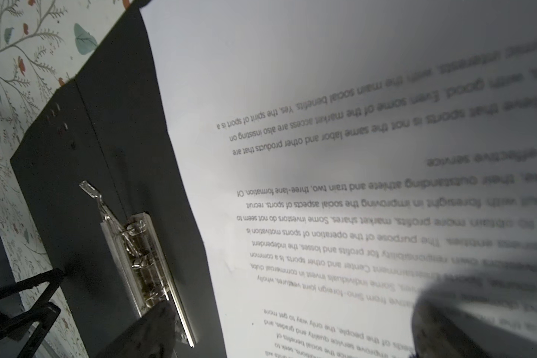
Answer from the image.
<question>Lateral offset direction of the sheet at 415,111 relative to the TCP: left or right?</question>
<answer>Looks like right.</answer>
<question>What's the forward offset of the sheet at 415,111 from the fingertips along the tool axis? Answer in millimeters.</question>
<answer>Close to 17 mm.</answer>
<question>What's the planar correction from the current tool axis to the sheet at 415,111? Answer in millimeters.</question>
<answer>Go 39 mm to the right and 68 mm up.</answer>
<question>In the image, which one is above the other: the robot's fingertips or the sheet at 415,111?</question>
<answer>The sheet at 415,111 appears above the robot's fingertips in the image.</answer>
